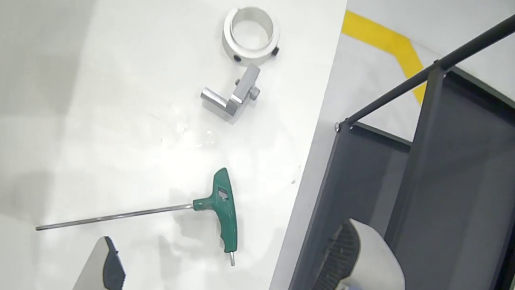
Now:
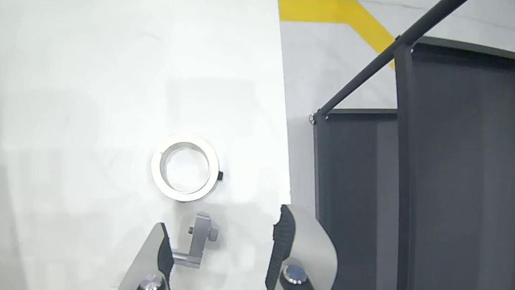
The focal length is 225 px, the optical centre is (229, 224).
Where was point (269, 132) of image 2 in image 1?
[323, 38]
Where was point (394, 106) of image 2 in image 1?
[410, 139]
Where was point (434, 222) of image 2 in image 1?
[420, 230]
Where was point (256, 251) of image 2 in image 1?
[281, 130]
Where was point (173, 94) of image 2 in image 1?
out of view
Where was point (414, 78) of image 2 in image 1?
[440, 99]
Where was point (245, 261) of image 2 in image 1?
[270, 136]
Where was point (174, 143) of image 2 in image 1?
[250, 8]
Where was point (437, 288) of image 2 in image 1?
out of view
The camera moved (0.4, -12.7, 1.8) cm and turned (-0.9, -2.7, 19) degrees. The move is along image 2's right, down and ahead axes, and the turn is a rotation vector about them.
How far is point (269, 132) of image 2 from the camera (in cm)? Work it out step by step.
Match in image 1: (323, 38)
Lens distortion: too large to triangulate
Estimated depth ≈ 17.5 cm
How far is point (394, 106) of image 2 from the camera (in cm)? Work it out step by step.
Match in image 1: (410, 139)
Lens distortion: too large to triangulate
Estimated depth ≈ 80.6 cm
